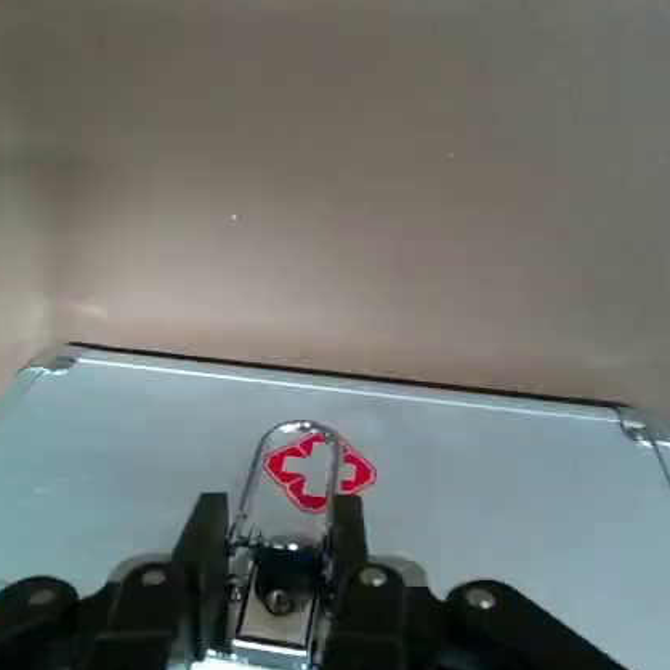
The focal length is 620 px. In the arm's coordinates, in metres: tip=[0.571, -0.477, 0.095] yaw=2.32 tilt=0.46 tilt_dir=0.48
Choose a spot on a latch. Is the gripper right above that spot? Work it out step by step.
Latch: at (276, 603)
Spot straight below the gripper: (282, 527)
Gap right in the image ≈ 0.003 m
Gap up in the image ≈ -0.003 m
Image right, in the arm's axes = (cos(yaw), sin(yaw)) = (cos(2.32), sin(2.32)) = (-0.681, 0.732)
Image up, in the arm's axes = (-sin(yaw), cos(yaw)) = (-0.732, -0.681)
Move = gap right * image right + gap up * image up = 0.003 * (-0.681, 0.732) + (-0.003) * (-0.732, -0.681) = (0.000, 0.004) m
Target = tip + move = (0.571, -0.477) + (0.000, 0.004) = (0.571, -0.473) m
Distance to move = sqrt(0.000^2 + 0.004^2) = 0.004 m
Lined up (within 0.02 m)? 0.004 < 0.02, so yes
